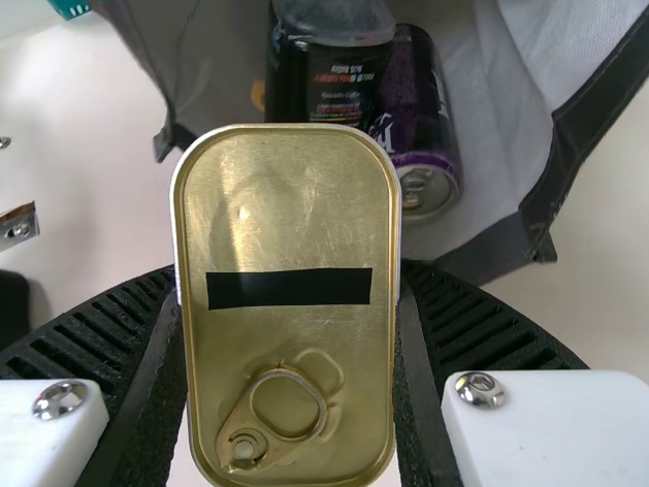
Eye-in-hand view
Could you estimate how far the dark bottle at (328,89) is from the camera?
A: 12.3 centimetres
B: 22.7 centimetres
B
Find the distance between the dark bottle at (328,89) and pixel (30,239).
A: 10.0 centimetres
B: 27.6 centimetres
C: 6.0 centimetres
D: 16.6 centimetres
B
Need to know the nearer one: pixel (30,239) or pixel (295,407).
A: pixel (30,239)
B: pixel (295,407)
B
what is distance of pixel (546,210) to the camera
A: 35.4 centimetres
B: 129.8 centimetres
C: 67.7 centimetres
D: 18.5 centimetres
D
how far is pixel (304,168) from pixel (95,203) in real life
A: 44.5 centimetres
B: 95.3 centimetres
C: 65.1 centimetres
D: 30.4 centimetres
D
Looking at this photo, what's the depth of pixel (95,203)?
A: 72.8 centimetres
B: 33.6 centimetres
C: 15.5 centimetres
B
